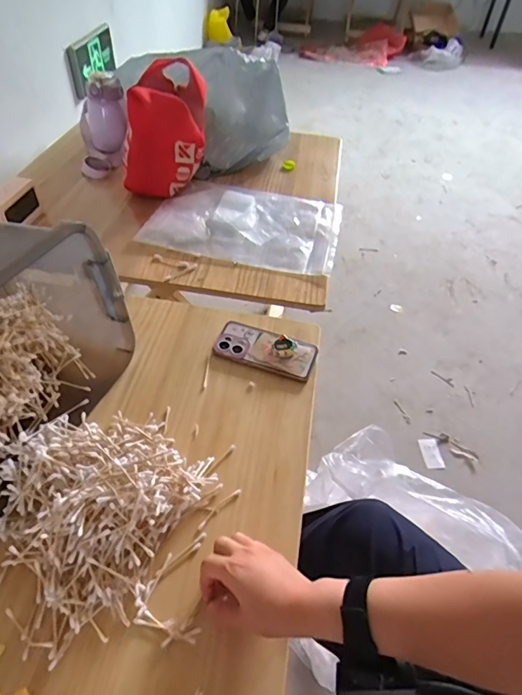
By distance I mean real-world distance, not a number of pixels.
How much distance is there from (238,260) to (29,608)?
0.674m

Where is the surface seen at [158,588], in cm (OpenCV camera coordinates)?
(-11.6, 27.2, 50.8)

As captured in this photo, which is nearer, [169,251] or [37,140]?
[169,251]

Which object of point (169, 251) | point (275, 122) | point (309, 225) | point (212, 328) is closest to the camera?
point (212, 328)

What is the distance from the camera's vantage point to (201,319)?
800 millimetres

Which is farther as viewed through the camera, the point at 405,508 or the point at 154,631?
the point at 405,508

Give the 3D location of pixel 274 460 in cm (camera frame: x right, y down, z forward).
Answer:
(1.9, 15.7, 62.6)

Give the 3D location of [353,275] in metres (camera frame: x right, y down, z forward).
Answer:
(0.389, -0.303, 1.900)

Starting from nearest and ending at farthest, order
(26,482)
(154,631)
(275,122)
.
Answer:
1. (154,631)
2. (26,482)
3. (275,122)

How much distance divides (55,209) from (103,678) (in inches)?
37.58

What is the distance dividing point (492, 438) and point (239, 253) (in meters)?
0.969

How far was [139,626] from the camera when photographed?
0.481m

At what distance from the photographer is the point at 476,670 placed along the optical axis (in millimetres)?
340

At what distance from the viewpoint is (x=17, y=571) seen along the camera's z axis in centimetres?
51.0

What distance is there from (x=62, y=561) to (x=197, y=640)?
17.2 centimetres

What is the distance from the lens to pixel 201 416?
665mm

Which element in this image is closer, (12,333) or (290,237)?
(12,333)

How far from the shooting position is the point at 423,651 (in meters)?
0.363

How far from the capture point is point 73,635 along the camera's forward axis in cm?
47.0

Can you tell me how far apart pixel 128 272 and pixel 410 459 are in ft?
2.918

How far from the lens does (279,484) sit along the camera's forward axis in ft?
1.976

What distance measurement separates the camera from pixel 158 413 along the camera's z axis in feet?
2.186

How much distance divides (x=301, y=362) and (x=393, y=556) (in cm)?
32.7
